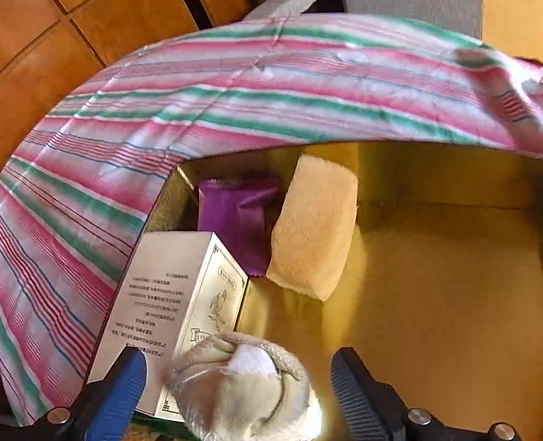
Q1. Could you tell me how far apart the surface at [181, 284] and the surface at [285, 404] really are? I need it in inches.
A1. 3.2

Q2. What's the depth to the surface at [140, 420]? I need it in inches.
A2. 5.6

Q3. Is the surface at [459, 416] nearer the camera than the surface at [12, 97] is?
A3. yes

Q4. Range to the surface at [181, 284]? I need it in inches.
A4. 5.9

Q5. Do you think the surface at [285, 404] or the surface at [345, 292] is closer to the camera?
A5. surface at [285, 404]

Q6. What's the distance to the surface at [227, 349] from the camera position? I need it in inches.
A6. 4.1

